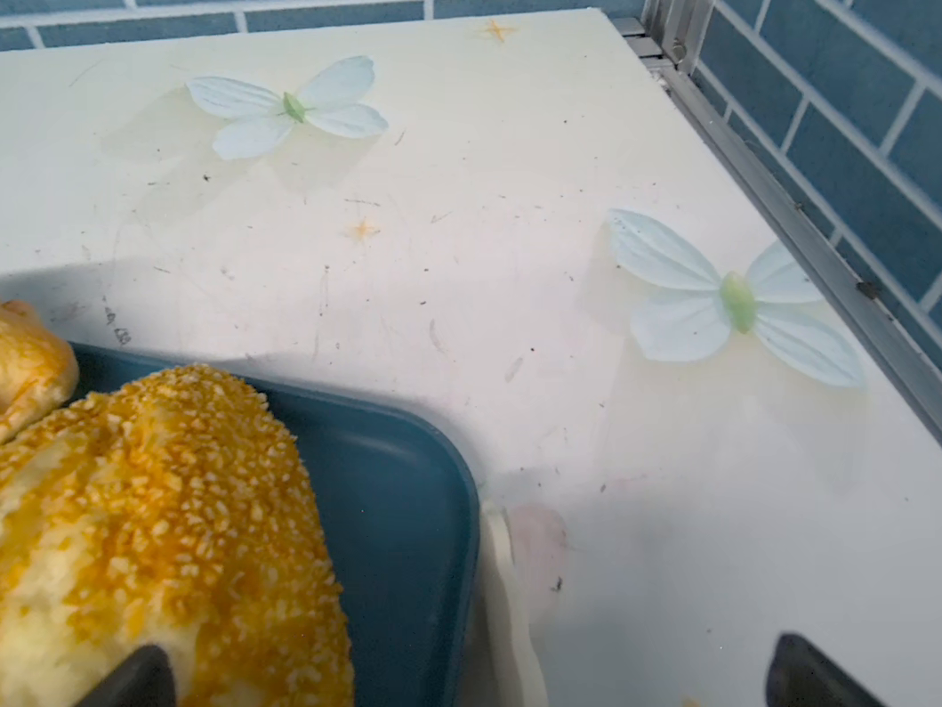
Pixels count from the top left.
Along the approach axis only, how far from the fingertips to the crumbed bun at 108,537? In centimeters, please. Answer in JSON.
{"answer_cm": 2.1}

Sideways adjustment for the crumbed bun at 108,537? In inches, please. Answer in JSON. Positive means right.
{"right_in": -2.5}

